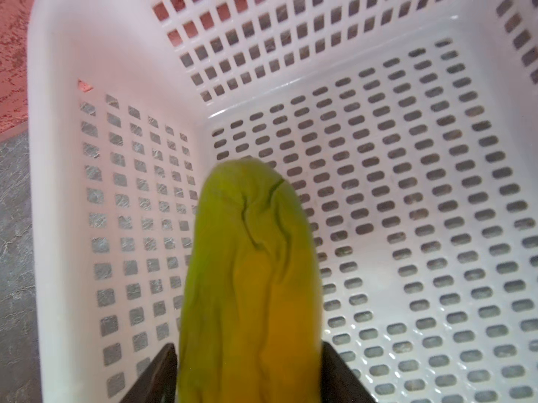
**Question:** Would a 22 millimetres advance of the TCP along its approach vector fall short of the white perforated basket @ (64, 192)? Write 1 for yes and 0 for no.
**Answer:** 1

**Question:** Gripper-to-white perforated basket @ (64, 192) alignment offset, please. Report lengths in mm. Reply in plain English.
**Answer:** Needs 75 millimetres to the left and 51 millimetres up to point at the white perforated basket @ (64, 192).

